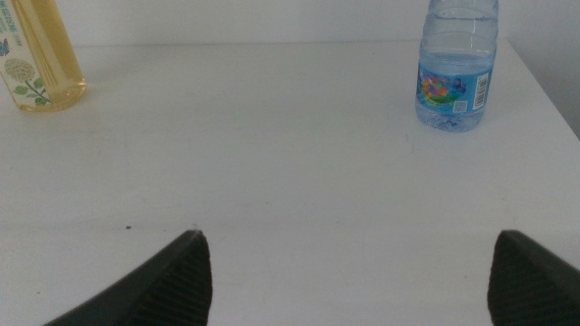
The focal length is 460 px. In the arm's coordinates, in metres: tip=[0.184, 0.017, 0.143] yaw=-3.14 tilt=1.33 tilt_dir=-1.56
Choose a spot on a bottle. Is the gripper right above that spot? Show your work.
Bottle: pixel (461, 26)
Where the gripper would land: below the image
Error right in the image ≈ 0.102 m
Error up in the image ≈ 0.292 m
Image right, in the arm's axes = (cos(yaw), sin(yaw)) = (cos(-3.14), sin(-3.14)) = (-1.000, -0.002)
Image up, in the arm's axes = (-sin(yaw), cos(yaw)) = (0.002, -1.000)
Move = error right × image right + error up × image up = 0.102 × (-1.000, -0.002) + 0.292 × (0.002, -1.000) = (-0.101, -0.292) m
Goal = tip + move = (0.184, 0.017) + (-0.101, -0.292) = (0.083, -0.275) m
Length of the move = √((-0.101)² + (-0.292)²) = 0.309 m
Lined up (within 0.02 m)? 0.309 ≥ 0.02, so no
